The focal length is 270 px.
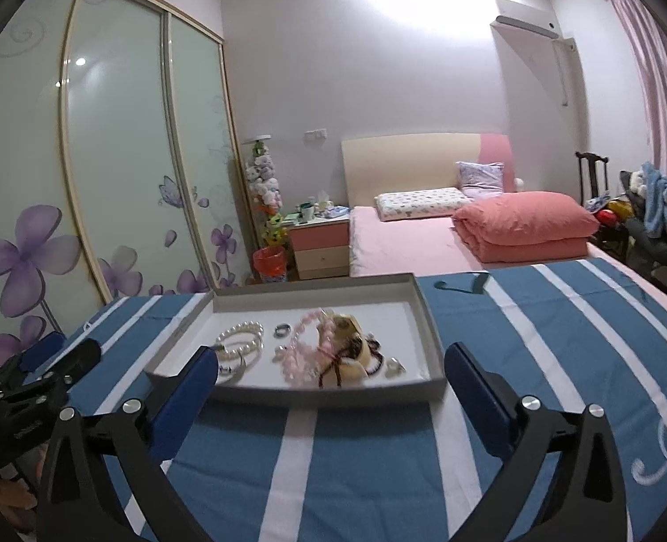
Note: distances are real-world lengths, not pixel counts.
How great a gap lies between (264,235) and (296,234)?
0.326m

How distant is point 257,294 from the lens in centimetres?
42.1

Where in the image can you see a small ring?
(282,330)

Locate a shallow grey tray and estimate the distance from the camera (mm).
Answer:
[432,335], 268 mm

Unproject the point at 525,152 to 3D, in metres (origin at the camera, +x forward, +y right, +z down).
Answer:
(1.879, 1.775, -1.084)

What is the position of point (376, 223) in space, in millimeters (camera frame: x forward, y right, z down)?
(1750, 278, -307)

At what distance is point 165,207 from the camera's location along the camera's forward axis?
1.258 meters

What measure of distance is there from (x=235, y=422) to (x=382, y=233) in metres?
1.462

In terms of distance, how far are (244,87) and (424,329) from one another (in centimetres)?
243.9

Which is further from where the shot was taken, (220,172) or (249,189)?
(249,189)

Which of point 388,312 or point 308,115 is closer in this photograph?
point 388,312

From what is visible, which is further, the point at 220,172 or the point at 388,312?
the point at 220,172

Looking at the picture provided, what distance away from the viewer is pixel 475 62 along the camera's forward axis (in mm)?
1607

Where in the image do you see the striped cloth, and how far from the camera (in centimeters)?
(531,334), 25.9 centimeters

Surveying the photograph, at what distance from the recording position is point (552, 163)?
1.867 meters

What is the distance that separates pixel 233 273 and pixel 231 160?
94.0 cm

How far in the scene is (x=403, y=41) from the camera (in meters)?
1.617

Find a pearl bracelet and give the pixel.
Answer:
[239,330]

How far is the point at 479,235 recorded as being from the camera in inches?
44.00

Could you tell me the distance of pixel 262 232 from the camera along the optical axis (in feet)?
7.395

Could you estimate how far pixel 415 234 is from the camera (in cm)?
148.5
